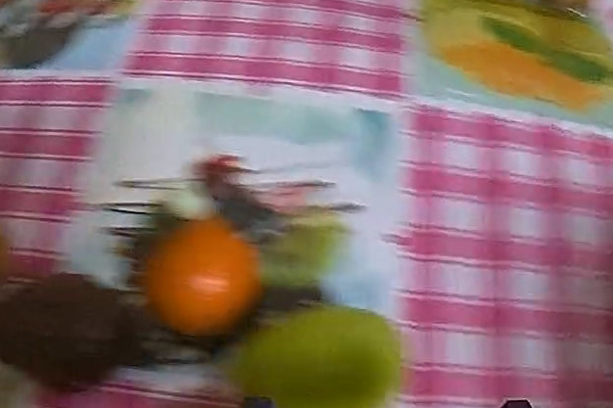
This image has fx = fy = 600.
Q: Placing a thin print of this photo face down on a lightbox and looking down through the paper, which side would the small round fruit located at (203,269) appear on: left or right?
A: Right.
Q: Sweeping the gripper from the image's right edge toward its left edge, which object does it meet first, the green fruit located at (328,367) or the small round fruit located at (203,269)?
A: The green fruit.
